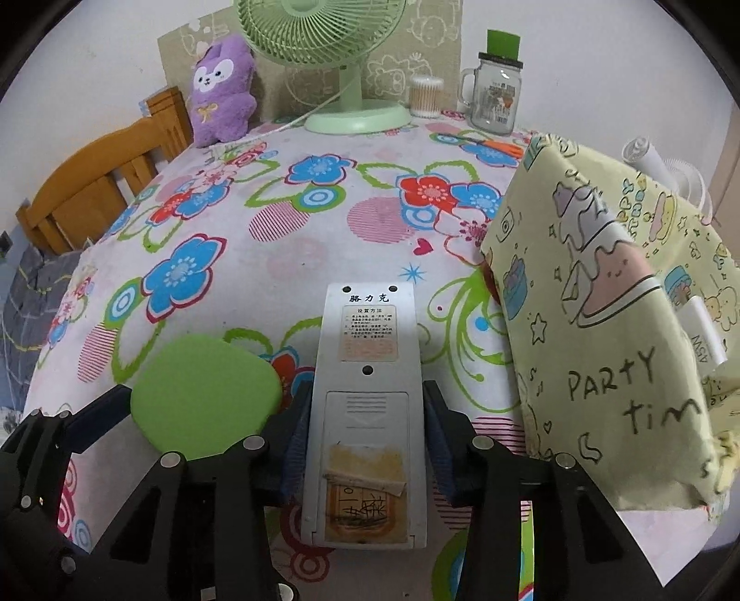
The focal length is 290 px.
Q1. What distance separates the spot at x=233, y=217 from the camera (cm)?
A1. 23.4 cm

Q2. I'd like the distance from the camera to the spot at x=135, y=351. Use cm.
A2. 15.4 cm

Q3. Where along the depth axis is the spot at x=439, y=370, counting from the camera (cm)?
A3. 14.2 cm

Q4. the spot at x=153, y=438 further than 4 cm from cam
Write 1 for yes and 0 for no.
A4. 1

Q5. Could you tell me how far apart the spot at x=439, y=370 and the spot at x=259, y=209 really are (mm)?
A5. 209 mm

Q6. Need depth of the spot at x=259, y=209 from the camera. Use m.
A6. 0.237 m

